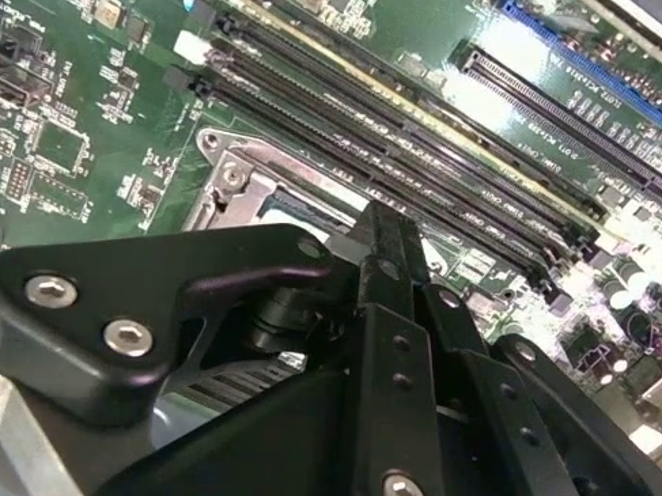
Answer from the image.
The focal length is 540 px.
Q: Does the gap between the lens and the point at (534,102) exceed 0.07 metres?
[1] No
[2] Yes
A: [2] Yes
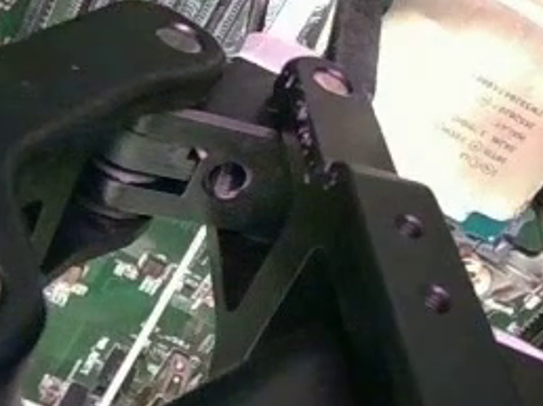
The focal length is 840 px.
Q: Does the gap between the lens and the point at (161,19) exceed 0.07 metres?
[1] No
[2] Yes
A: [2] Yes
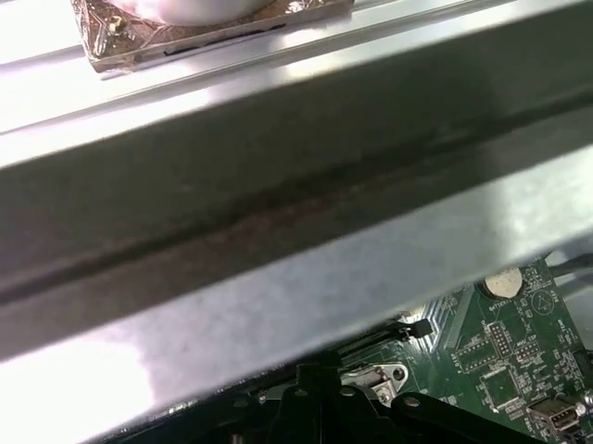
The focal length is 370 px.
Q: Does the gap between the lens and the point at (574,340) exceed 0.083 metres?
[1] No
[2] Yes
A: [2] Yes
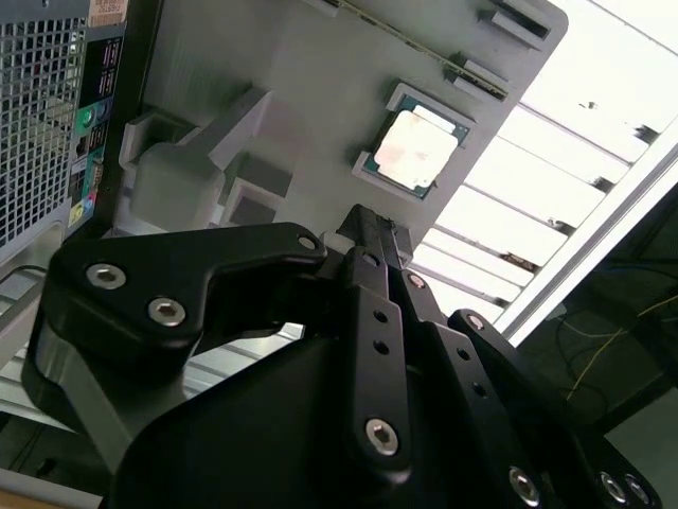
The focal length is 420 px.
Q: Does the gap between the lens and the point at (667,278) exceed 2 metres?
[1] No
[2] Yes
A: [1] No
